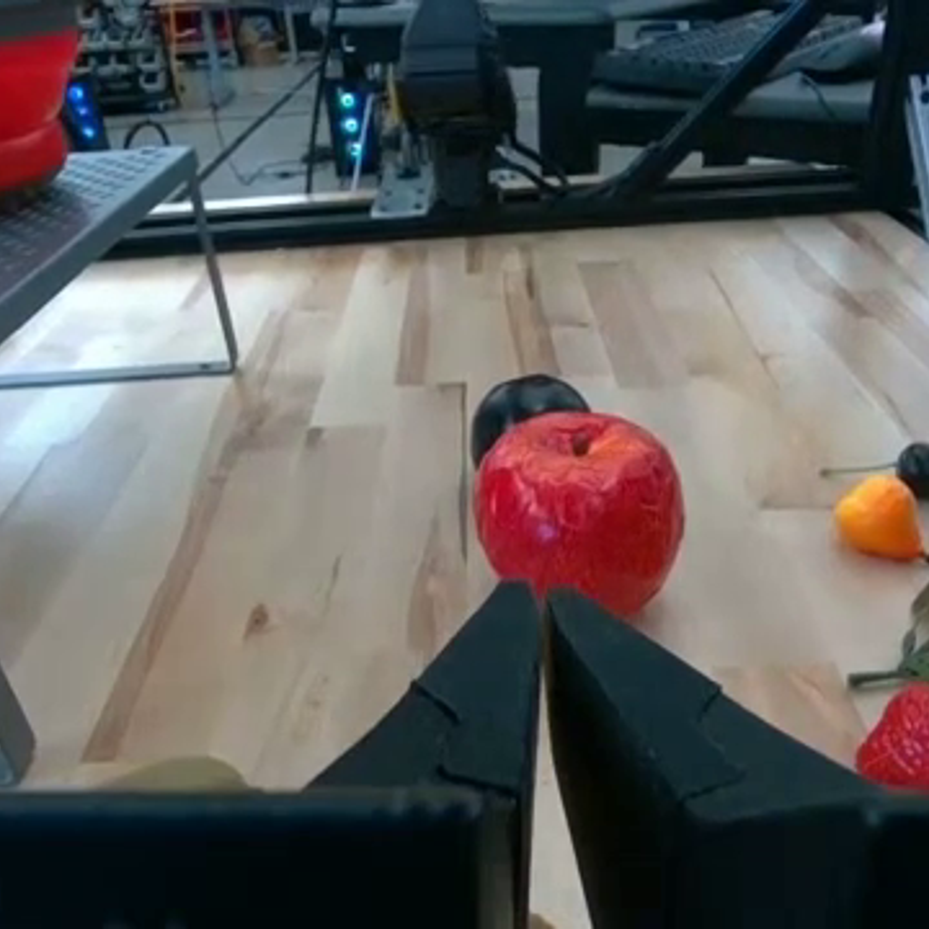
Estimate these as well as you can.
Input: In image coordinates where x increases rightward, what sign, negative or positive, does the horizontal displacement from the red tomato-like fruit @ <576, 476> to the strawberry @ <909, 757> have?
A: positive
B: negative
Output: A
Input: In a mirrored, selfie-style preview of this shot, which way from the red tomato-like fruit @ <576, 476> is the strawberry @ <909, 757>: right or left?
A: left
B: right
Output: A
